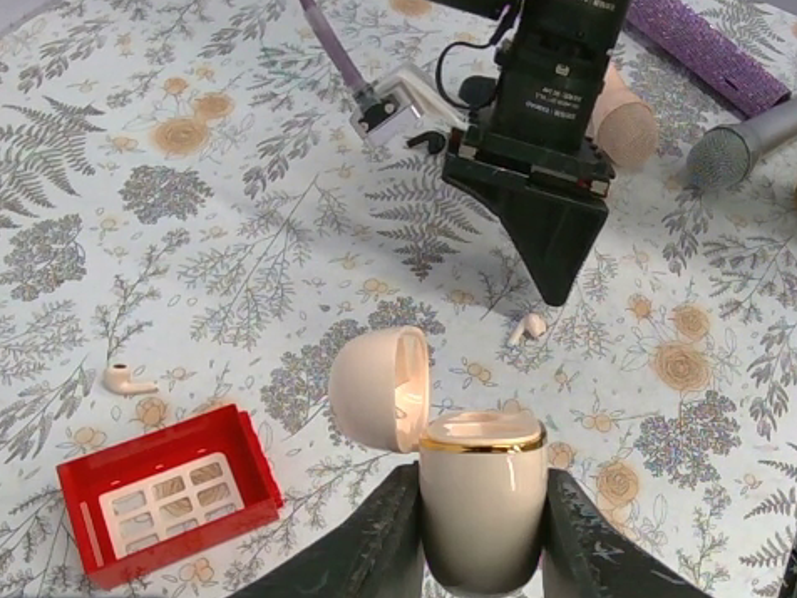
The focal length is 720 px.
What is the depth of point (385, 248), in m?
0.520
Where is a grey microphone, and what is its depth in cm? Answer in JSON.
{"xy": [727, 151], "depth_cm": 56.6}
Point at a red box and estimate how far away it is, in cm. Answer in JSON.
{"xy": [215, 438], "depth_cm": 41.7}
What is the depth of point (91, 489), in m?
0.394
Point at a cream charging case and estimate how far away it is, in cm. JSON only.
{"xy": [481, 446], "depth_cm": 11.6}
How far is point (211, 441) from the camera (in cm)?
41.8
